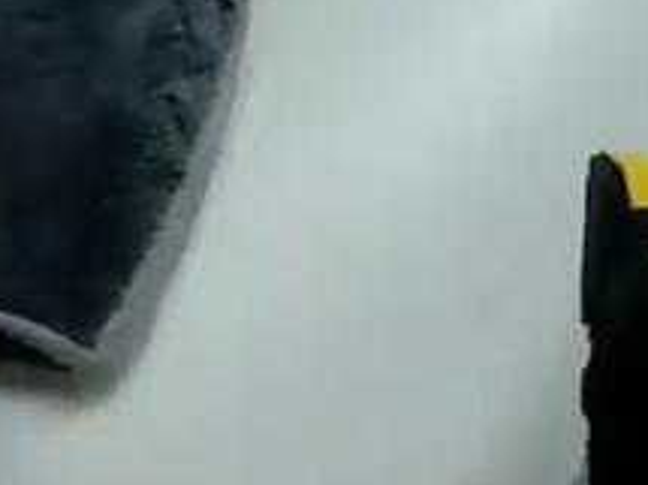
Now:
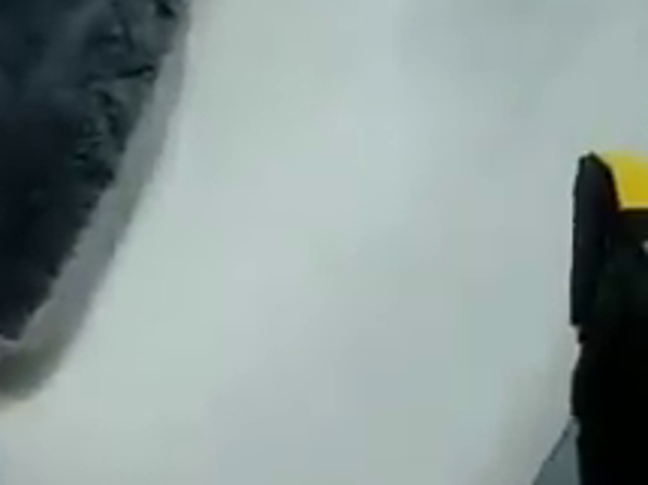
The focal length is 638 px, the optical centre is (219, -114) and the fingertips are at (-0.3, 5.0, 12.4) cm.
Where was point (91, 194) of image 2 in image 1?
[161, 198]
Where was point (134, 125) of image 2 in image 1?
[200, 125]
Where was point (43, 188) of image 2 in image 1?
[115, 194]
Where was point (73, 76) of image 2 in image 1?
[137, 79]
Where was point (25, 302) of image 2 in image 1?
[99, 311]
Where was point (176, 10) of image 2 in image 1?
[236, 4]
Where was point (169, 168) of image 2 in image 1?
[231, 171]
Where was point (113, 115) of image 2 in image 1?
[179, 116]
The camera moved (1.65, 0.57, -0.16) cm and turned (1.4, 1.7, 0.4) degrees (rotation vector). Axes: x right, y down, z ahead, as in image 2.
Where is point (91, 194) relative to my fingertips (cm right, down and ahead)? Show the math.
Match in image 1: (161, 198)
Lens distortion: too large to triangulate
Depth by eye ≈ 17.2 cm
Right of the camera ≈ -3.8 cm
Down from the camera ≈ 9.2 cm
Offset = (right, down, depth) - fingertips = (-3.8, 9.2, 17.2) - (-0.3, 5.0, 12.4) = (-3.5, 4.2, 4.8) cm
Would closing now pinch that exact spot? no
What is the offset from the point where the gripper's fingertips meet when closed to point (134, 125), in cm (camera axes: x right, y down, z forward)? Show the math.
Match in image 1: (200, 125)
Lens distortion: too large to triangulate
Depth by eye ≈ 20.4 cm
Right of the camera ≈ -2.9 cm
Down from the camera ≈ 8.1 cm
Offset = (right, down, depth) - fingertips = (-2.9, 8.1, 20.4) - (-0.3, 5.0, 12.4) = (-2.6, 3.1, 8.0) cm
Would closing now pinch that exact spot? no
